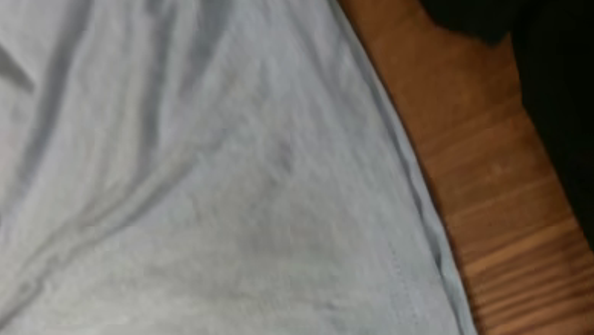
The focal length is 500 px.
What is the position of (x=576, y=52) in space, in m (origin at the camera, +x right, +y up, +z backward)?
(0.081, 0.033, -0.148)

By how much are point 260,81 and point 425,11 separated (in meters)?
0.075

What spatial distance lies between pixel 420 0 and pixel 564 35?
0.052 m

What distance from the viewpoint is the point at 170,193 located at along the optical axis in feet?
0.812

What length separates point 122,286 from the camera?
0.883ft

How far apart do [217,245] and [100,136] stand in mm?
91

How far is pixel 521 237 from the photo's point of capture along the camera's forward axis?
0.177m

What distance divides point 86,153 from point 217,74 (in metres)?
0.098

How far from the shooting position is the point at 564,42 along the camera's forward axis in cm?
14.8

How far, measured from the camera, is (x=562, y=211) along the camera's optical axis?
171mm

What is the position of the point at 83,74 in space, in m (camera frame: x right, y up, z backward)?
(-0.115, 0.050, -0.267)

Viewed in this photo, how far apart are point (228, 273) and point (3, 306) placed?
0.631ft

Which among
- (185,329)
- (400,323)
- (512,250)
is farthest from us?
(185,329)

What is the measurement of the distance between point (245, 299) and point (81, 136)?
13.0cm

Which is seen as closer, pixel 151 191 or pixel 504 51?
pixel 504 51

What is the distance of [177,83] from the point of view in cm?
23.9

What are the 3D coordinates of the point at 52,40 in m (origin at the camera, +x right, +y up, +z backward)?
(-0.135, 0.070, -0.276)

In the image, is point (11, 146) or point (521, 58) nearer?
point (521, 58)

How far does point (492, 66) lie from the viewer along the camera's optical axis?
178 mm

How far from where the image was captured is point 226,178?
0.232 m

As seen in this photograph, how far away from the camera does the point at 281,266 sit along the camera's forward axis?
222 mm

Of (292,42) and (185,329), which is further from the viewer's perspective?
(185,329)

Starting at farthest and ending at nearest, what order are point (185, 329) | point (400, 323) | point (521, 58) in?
point (185, 329) → point (400, 323) → point (521, 58)
